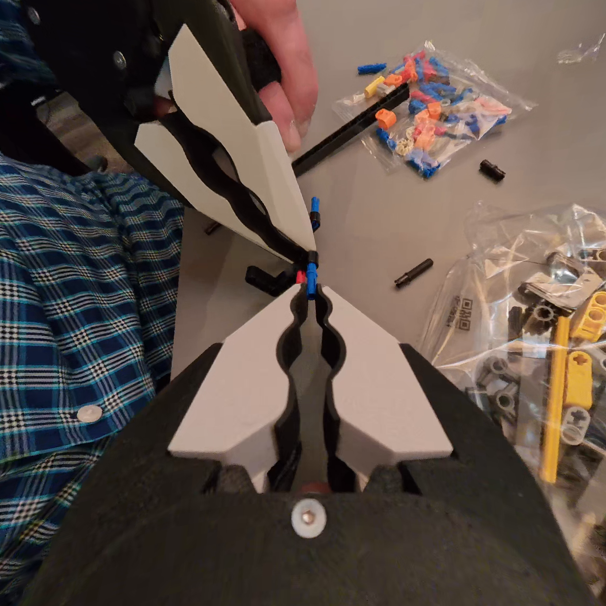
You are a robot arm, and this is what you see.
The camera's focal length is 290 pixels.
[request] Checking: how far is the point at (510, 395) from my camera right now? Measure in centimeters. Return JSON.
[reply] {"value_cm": 12.3}
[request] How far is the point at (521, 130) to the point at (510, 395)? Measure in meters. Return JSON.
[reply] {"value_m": 0.164}
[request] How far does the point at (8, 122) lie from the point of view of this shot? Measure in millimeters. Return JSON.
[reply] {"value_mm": 368}
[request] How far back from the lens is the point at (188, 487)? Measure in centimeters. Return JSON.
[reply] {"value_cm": 5.6}
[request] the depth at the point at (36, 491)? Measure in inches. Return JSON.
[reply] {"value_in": 5.4}
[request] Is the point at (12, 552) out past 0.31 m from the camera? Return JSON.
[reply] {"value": false}
